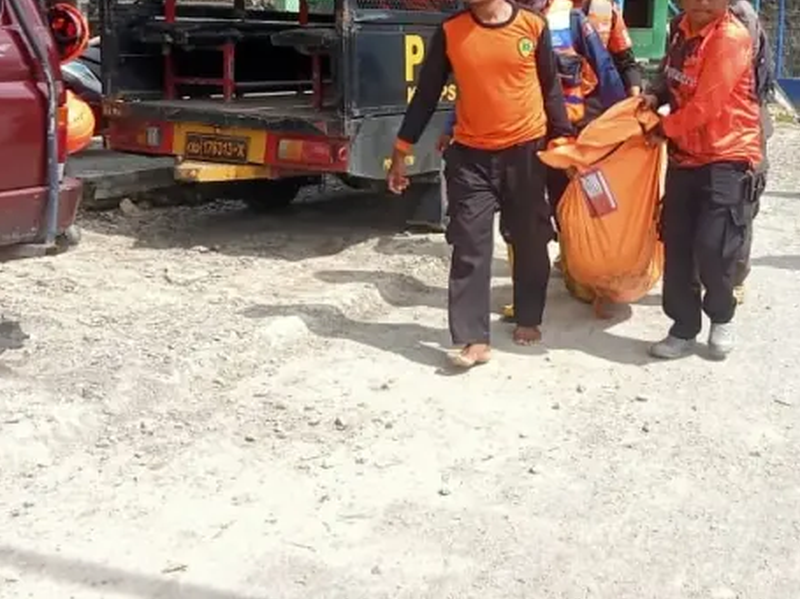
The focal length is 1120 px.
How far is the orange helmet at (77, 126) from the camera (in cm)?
459.8
